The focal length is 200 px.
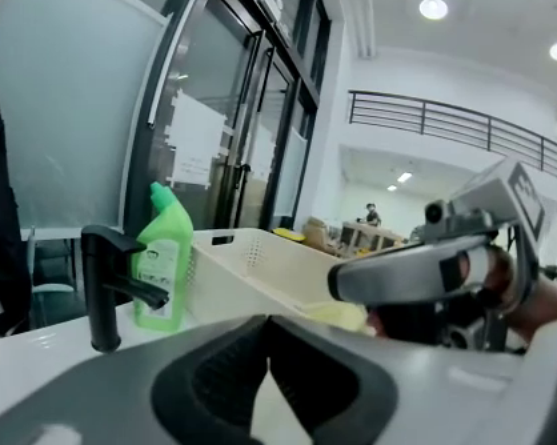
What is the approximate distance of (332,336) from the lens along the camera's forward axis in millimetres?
76

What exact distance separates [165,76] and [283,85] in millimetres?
1677

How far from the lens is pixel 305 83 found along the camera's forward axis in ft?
7.920

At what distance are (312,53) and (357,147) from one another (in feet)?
6.722

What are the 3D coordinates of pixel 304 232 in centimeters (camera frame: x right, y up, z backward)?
(38.1, -14.7, -292.9)

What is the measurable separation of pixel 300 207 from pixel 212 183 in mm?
2007

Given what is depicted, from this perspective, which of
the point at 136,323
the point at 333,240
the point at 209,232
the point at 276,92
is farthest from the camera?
the point at 333,240

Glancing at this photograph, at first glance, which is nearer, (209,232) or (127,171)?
(209,232)

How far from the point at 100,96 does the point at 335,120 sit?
3442 mm

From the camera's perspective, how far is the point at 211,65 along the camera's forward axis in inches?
44.46

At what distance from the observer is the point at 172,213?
262mm

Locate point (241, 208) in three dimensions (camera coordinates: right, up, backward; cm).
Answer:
(-33.4, 12.8, -181.1)

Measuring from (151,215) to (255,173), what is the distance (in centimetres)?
117.9

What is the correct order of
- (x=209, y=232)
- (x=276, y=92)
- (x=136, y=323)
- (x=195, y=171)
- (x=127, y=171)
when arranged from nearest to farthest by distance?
(x=136, y=323)
(x=209, y=232)
(x=127, y=171)
(x=195, y=171)
(x=276, y=92)

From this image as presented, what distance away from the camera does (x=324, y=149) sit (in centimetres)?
312.1

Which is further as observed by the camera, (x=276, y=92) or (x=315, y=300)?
(x=276, y=92)

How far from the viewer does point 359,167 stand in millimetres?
4827

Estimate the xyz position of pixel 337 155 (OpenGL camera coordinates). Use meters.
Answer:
(1.238, 1.383, -3.972)

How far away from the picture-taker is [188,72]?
3.247ft

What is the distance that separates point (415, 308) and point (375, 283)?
4.8cm

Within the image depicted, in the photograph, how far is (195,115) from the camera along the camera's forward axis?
1150 millimetres

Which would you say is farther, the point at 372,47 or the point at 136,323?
the point at 372,47

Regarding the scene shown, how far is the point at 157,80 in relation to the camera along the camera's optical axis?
0.780 metres
